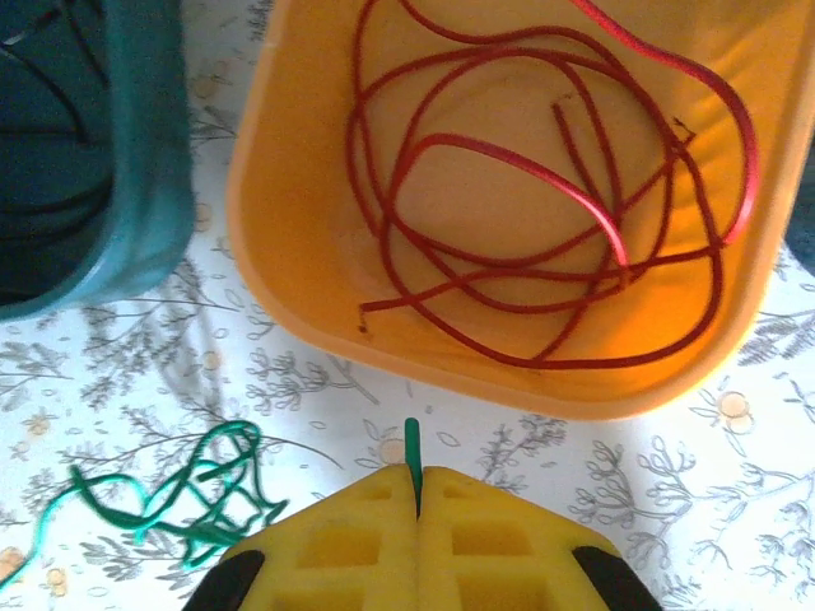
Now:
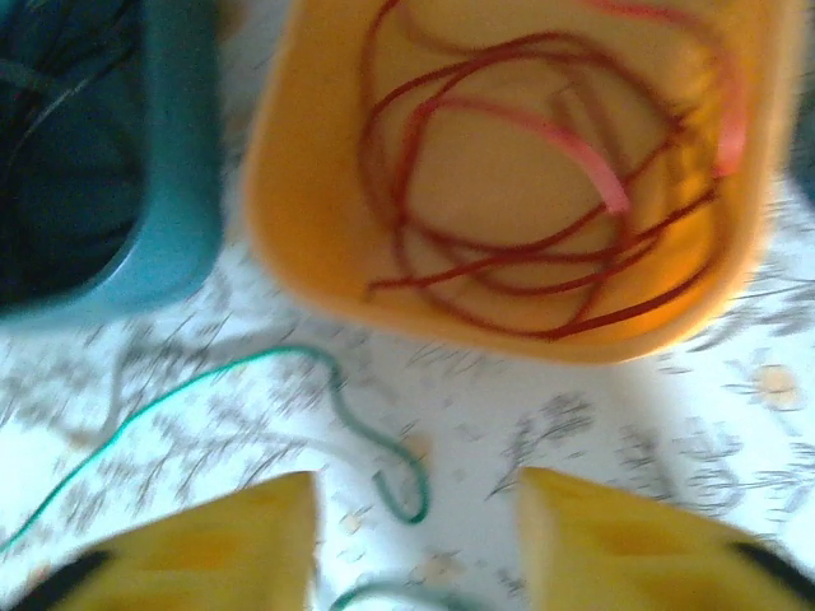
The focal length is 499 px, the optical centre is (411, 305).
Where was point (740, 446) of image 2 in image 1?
[693, 463]
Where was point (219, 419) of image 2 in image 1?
[193, 415]
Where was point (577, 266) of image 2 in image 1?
[565, 286]
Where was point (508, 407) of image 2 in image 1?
[488, 418]
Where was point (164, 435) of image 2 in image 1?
[134, 429]
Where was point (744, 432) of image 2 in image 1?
[700, 451]
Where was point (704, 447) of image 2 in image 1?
[664, 463]
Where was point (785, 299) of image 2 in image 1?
[752, 331]
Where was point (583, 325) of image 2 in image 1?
[571, 363]
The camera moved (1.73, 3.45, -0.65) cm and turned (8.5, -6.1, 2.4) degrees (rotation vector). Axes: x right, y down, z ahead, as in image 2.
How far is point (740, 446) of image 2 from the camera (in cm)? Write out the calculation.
In image 1: (693, 463)
Lens distortion: small
With the camera's turn undone = (693, 463) rotated by (-8.5, 6.1, -2.4) degrees = (798, 550)
Shift in y = 550 - 446 = 104 px
Pixels from centre = 550 - 305 = 245 px
Depth = (focal length * move down - pixels from centre * move ahead) / shift = (499 * 3.45 - 245 * (-0.65)) / 104 = (1721.55 - (-159.25)) / 104 = 1880.8 / 104 = 18.1 cm
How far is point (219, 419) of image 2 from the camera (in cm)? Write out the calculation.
In image 1: (193, 415)
Lens distortion: small
With the camera's turn undone = (193, 415) rotated by (-8.5, 6.1, -2.4) degrees = (252, 498)
Shift in y = 498 - 419 = 79 px
Pixels from centre = 498 - 305 = 193 px
Depth = (focal length * move down - pixels from centre * move ahead) / shift = (499 * 3.45 - 193 * (-0.65)) / 79 = (1721.55 - (-125.45)) / 79 = 1847 / 79 = 23.4 cm
